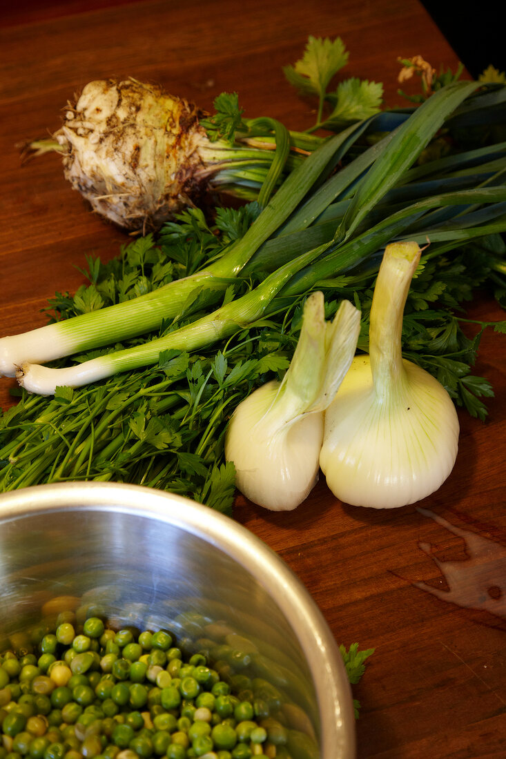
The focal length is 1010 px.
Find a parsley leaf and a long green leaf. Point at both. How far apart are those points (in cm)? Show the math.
Parsley leaf: at (355, 666), depth: about 50.5 cm
Long green leaf: at (403, 152), depth: about 61.0 cm
Offset in the image plane: about 28.3 cm
Depth offset = 61.0 - 50.5 = 10.5 cm
Distance = sqrt(offset in the image plane^2 + depth offset^2) = sqrt(28.3^2 + 10.5^2) = 30.2 cm
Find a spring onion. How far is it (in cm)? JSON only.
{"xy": [388, 408], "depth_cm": 54.5}
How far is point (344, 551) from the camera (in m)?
0.562
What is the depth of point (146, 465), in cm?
57.0
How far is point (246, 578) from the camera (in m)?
0.461
